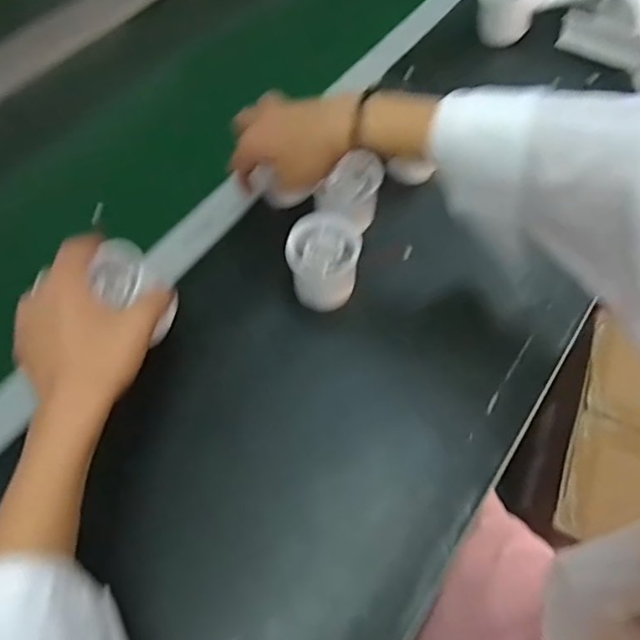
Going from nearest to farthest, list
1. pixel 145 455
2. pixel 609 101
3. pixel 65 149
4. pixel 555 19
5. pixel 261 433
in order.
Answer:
pixel 609 101
pixel 145 455
pixel 261 433
pixel 555 19
pixel 65 149

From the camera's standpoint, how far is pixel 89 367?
0.32 metres

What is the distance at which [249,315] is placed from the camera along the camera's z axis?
48.9 cm

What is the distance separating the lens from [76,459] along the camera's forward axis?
1.003ft

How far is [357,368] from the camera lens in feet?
1.70

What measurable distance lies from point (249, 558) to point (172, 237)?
29.1 cm

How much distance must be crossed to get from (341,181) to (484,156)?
0.575ft

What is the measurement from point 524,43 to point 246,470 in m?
0.58

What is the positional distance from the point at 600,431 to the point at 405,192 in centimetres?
48.9

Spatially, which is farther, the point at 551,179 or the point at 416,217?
the point at 416,217

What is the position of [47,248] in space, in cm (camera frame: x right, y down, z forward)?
(-42.2, -11.0, 85.6)

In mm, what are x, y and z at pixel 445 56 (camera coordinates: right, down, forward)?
(151, -316, 648)

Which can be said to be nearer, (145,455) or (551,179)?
(551,179)

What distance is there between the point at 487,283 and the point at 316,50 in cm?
112.0

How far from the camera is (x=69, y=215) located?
0.86 m

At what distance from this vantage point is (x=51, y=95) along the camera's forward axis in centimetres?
77.9

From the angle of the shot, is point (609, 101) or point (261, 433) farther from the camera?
point (261, 433)

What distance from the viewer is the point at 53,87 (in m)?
0.78

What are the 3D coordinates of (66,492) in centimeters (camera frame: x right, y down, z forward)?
(-13.6, 9.3, 29.9)

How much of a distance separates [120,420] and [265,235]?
199 mm

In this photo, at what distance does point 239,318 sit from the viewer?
0.49 metres

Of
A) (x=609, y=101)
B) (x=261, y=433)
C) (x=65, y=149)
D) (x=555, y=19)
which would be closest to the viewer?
(x=609, y=101)

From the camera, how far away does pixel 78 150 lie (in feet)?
2.75
